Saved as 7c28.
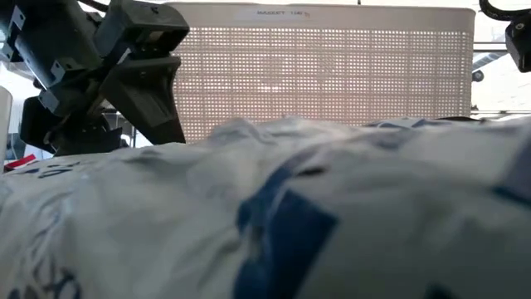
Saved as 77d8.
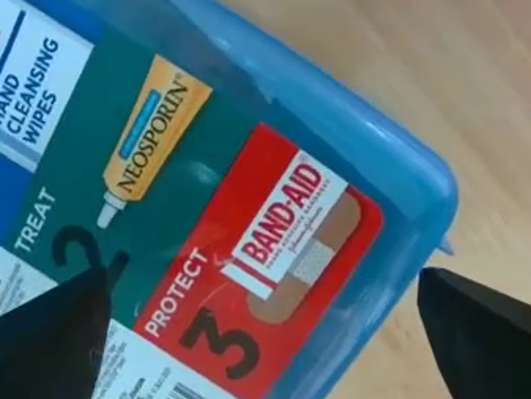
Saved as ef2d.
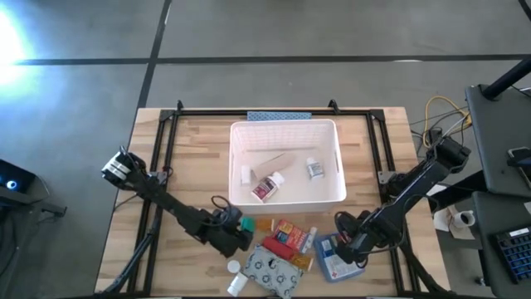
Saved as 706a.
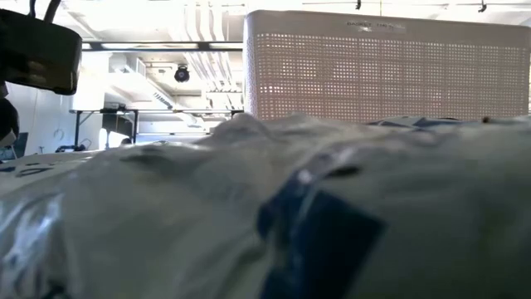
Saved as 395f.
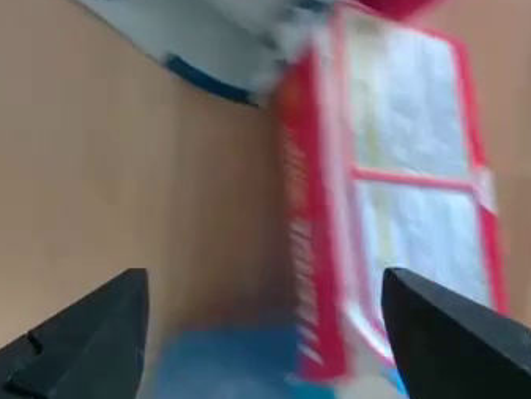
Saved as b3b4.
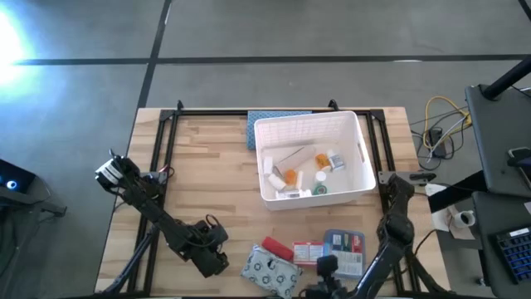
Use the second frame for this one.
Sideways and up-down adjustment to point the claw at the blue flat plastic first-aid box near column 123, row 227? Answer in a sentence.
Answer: Lining the jaws up with the blue flat plastic first-aid box near column 123, row 227 requires a translation of 35 millimeters to the left and 11 millimeters up.
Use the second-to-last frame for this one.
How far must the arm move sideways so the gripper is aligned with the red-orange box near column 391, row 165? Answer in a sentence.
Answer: The lateral shift required before the jaws line up with the red-orange box near column 391, row 165 is 37 millimeters to the right.
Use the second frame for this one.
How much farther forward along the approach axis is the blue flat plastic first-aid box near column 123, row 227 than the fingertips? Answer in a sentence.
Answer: Moving straight along its axis, the tool tip reaches the level of the blue flat plastic first-aid box near column 123, row 227 after 13 millimeters.
